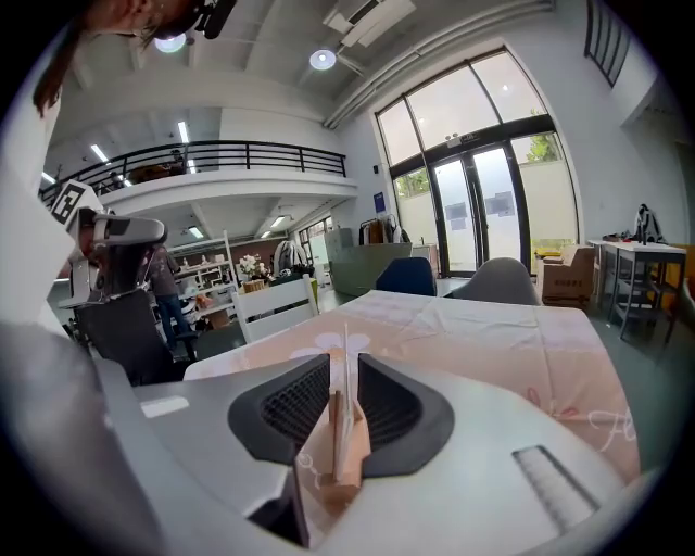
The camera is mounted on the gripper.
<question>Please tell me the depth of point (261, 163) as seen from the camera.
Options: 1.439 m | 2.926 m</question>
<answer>2.926 m</answer>
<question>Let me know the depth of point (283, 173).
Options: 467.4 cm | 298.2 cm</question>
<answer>298.2 cm</answer>
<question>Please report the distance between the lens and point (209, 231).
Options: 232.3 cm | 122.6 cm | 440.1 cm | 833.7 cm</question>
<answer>440.1 cm</answer>
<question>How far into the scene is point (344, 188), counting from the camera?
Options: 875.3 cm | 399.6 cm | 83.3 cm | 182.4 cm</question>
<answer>399.6 cm</answer>
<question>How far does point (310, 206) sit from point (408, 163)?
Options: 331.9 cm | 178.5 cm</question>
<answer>331.9 cm</answer>
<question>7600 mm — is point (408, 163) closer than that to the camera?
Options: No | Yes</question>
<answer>Yes</answer>
